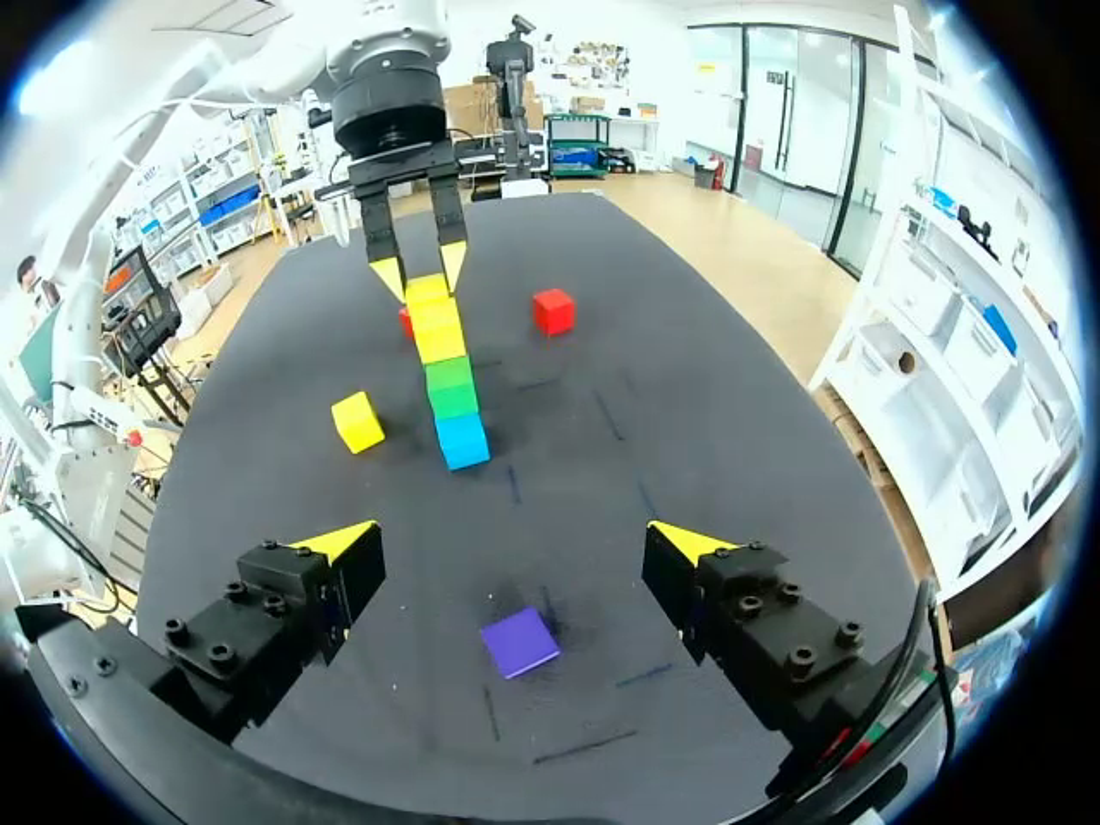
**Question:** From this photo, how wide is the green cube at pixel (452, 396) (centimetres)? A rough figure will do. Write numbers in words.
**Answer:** three centimetres

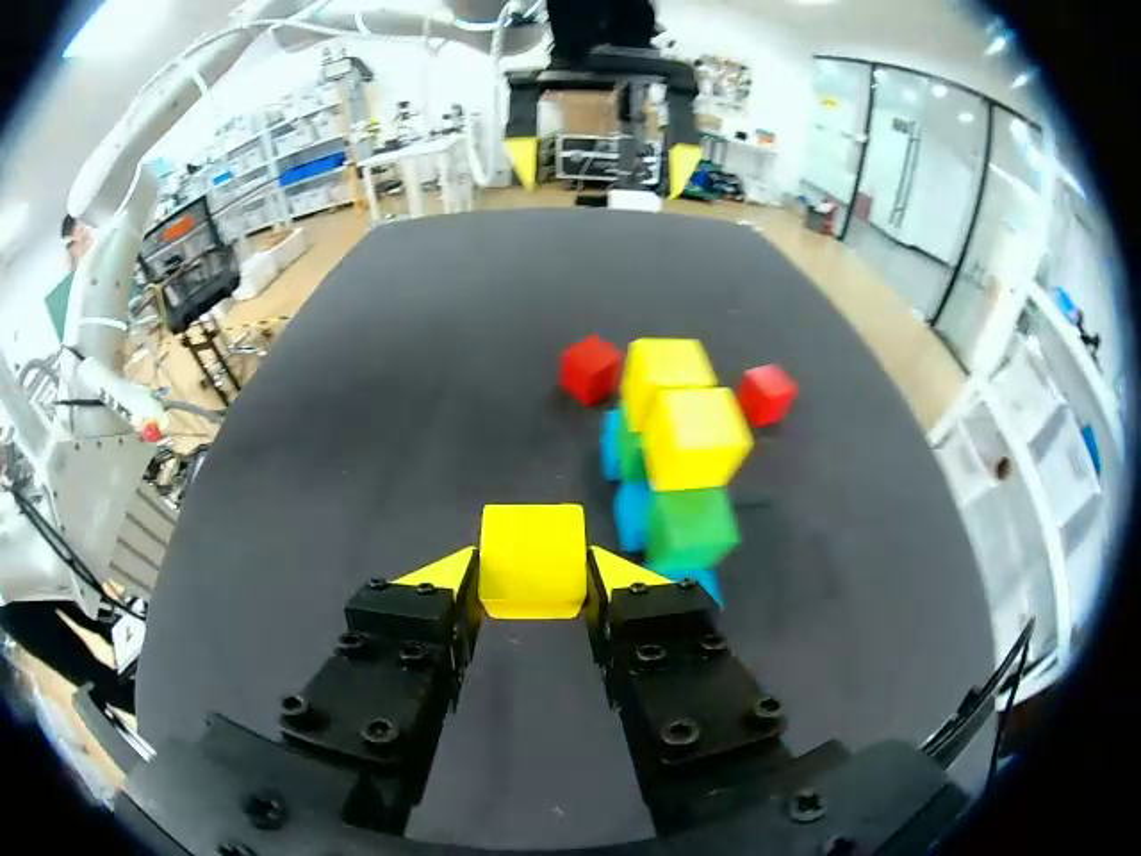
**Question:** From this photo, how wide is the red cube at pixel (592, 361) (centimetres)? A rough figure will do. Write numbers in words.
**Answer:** four centimetres

